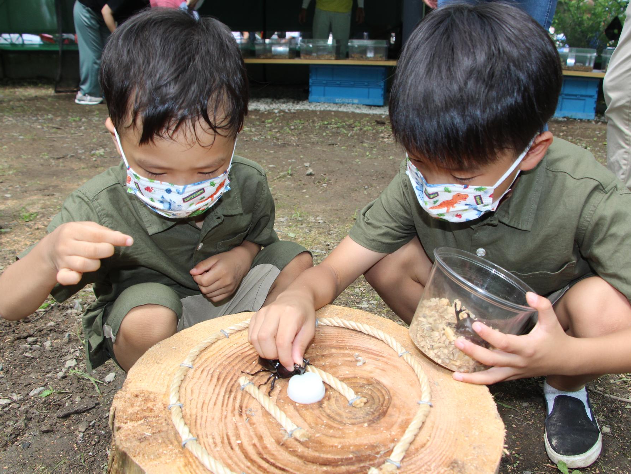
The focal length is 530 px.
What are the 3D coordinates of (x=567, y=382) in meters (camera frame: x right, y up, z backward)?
(0.87, -0.50, -1.82)

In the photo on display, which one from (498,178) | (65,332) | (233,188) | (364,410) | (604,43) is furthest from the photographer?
(604,43)

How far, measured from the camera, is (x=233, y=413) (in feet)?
4.02

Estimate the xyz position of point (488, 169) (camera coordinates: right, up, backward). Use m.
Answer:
(0.47, 0.19, -1.45)

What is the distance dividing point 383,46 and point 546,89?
6685 millimetres

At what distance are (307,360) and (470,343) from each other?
1.39ft

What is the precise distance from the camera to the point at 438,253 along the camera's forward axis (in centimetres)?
139

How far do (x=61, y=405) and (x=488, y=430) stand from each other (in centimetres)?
161

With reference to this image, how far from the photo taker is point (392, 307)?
7.00 ft

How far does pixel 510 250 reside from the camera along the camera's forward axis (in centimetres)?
174

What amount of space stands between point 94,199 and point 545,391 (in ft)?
5.64

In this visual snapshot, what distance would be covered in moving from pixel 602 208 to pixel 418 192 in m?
0.54

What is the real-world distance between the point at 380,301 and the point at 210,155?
1.45 m

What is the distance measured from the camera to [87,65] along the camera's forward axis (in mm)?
7476

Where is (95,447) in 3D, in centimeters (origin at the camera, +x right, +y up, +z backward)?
(-76, -73, -184)

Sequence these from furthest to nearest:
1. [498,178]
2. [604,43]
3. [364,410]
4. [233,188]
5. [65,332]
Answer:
[604,43] > [65,332] > [233,188] > [498,178] > [364,410]

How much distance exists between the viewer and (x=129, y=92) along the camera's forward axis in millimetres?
1567

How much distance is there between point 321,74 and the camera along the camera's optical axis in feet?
25.8

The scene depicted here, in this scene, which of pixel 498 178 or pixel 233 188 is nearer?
pixel 498 178

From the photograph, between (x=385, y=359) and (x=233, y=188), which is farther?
(x=233, y=188)

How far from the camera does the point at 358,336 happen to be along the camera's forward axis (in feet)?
4.99

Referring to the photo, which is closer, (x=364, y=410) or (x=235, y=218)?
(x=364, y=410)

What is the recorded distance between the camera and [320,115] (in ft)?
23.4
